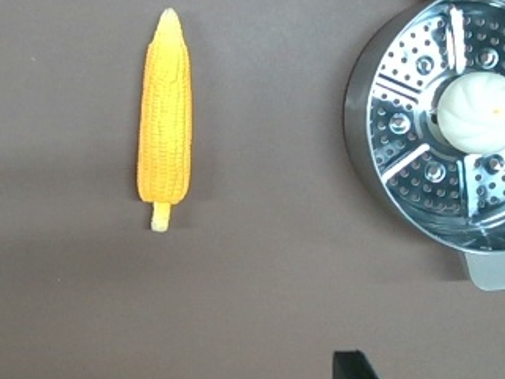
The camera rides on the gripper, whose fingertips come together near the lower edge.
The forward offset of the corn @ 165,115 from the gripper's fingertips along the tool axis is 38.7 cm.
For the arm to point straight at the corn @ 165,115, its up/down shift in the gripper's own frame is 3.8 cm up.
